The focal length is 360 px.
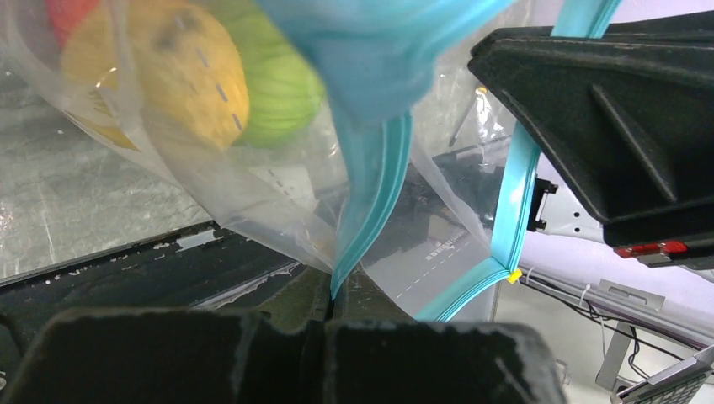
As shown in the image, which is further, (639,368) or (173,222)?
(639,368)

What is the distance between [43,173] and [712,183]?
31.1cm

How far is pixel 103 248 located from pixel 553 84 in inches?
10.86

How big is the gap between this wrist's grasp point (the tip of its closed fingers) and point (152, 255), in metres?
0.189

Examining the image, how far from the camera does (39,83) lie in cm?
19.7

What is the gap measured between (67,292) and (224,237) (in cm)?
11.0

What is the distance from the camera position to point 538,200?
1.484 feet

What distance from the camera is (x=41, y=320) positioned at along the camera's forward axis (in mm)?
227

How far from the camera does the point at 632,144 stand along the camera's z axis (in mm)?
114

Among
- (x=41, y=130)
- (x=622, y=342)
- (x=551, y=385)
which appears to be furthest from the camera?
(x=622, y=342)

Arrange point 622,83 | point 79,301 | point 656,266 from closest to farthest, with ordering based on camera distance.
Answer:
point 622,83 → point 656,266 → point 79,301

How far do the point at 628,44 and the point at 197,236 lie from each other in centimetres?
28.8

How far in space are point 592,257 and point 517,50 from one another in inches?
29.58

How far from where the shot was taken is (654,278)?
0.653m

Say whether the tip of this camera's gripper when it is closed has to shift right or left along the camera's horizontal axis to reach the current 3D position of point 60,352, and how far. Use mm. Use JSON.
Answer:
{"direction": "left", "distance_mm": 20}

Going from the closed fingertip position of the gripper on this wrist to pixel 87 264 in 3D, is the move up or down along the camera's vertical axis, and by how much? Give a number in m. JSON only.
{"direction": "down", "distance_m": 0.023}

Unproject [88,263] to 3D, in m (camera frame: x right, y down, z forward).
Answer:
(-0.178, 0.040, 0.239)

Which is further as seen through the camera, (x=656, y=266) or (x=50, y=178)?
(x=50, y=178)

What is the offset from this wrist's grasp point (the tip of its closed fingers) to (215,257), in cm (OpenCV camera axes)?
(-11.3, 2.8, 15.8)

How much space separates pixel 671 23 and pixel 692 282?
2.390ft

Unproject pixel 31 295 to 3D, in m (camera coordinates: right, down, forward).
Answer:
(-0.199, 0.056, 0.221)

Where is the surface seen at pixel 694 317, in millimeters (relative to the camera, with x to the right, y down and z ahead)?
(591, 198, 629)

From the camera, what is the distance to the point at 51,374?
3.0 centimetres

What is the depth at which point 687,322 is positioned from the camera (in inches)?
25.03

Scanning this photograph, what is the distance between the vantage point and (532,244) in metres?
0.784

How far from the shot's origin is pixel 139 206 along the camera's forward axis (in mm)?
255
